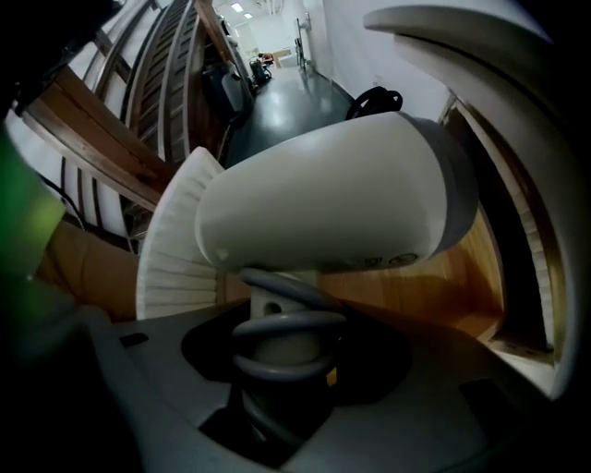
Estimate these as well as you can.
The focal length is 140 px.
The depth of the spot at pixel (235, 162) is 44.0 inches.
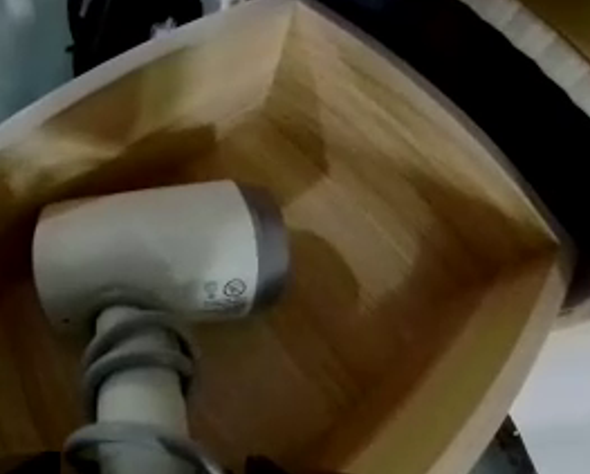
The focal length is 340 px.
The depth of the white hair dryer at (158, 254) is 5.5 inches.
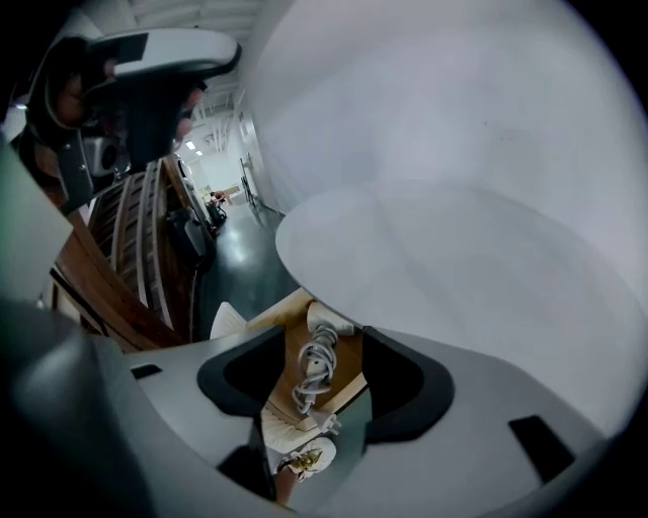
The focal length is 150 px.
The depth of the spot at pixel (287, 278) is 51.8 inches.
